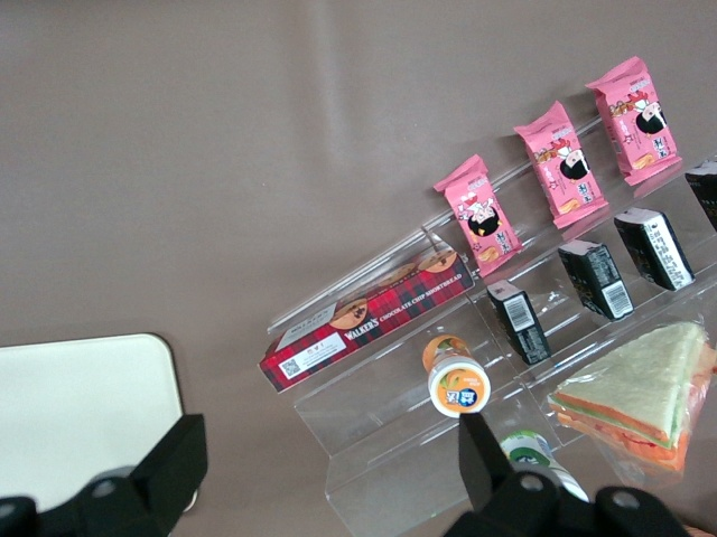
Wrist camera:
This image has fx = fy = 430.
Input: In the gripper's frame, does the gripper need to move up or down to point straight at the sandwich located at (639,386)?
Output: For pointing at the sandwich located at (639,386), the required vertical shift in the end effector's frame is down.
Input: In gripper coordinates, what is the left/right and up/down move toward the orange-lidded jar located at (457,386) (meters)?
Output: Move the gripper 0.095 meters to the right and 0.085 meters down.
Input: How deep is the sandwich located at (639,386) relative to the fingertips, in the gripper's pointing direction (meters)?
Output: 0.184 meters from the fingertips.
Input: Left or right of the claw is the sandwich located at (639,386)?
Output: Right, that's it.
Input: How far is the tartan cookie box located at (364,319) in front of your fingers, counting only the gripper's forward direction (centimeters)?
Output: Close to 29.2 centimeters.
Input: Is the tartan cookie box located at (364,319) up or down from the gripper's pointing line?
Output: For pointing at the tartan cookie box located at (364,319), the required vertical shift in the gripper frame is down.
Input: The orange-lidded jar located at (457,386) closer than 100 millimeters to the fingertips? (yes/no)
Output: No.
